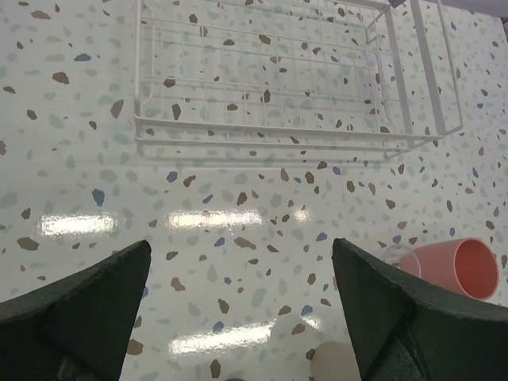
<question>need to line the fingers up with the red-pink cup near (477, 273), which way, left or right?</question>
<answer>Right, as far as I can tell.</answer>
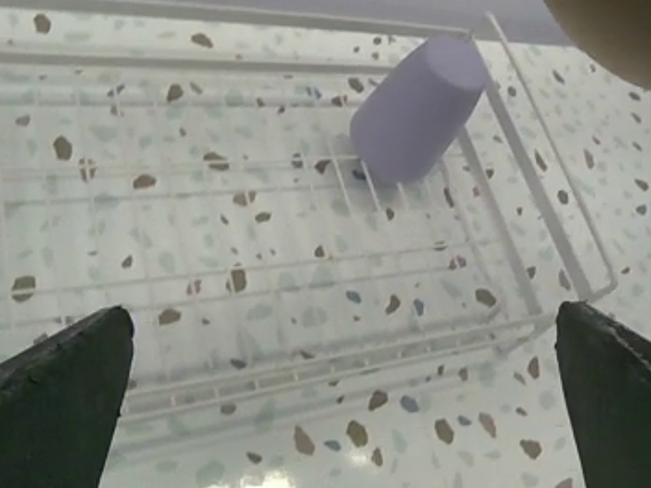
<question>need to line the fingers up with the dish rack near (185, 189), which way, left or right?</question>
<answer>Left, as far as I can tell.</answer>
